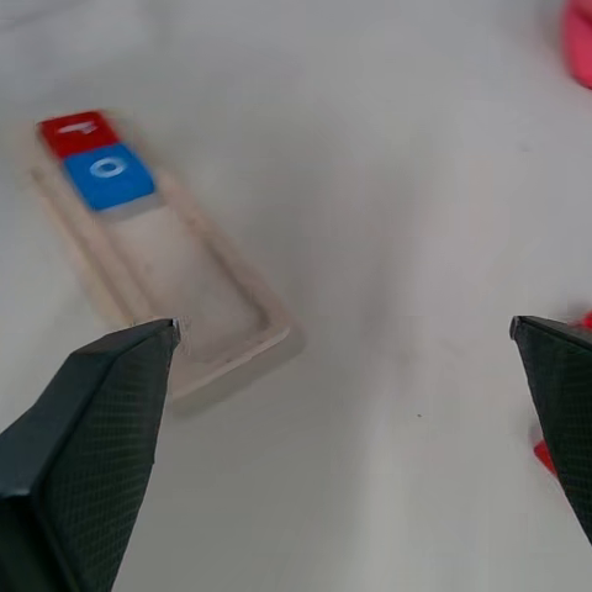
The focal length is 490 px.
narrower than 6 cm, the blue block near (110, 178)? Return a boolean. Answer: True
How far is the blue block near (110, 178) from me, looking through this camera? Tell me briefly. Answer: The blue block near (110, 178) lies at roughly 24.2 cm from the camera.
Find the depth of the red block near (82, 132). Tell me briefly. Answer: The red block near (82, 132) is at a depth of 26.1 cm.
